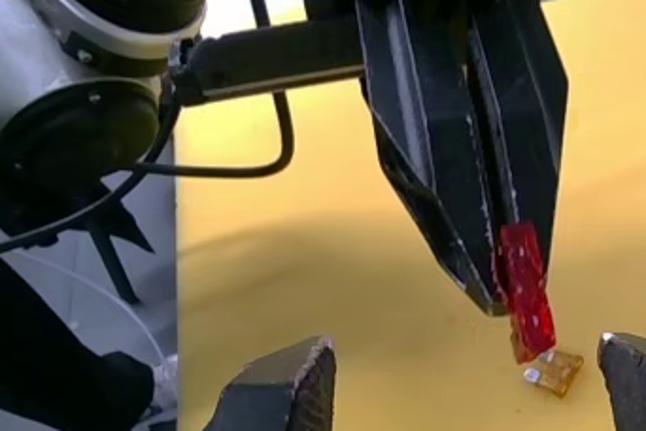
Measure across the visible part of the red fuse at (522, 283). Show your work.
Actual size ≈ 2.1 cm
Endpoints: (511, 226), (537, 356)
Apparent size = √((537 - 511)² + (356 - 226)²) = 133 px
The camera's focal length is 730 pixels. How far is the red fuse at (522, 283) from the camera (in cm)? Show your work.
Distance = focal length · actual size / apparent size = 730 · 2.1 / 133 = 11.5 cm
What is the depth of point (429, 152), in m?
0.12
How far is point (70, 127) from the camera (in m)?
0.27
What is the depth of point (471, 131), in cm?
12.4
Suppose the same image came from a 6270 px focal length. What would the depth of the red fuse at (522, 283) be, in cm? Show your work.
Distance = focal length · actual size / apparent size = 6270 · 2.1 / 133 = 99.0 cm
